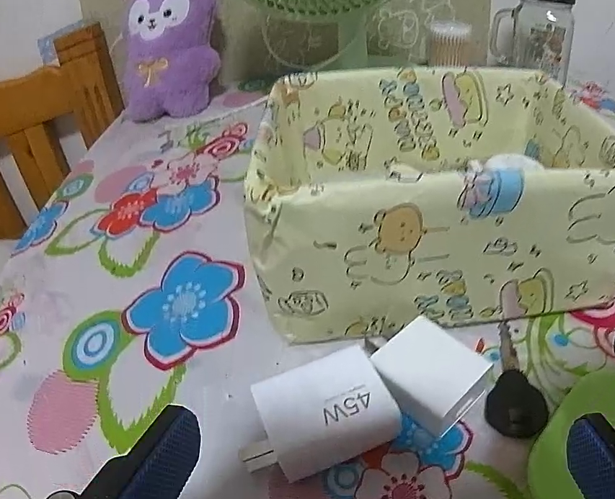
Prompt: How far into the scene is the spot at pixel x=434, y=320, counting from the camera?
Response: 9 in

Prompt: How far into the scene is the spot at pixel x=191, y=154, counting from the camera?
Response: 18 in

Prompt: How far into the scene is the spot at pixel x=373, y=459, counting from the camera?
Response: 7 in

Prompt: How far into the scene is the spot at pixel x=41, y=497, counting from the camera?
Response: 7 in

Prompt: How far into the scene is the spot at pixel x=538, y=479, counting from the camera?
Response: 6 in

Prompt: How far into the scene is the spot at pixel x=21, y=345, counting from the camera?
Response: 11 in

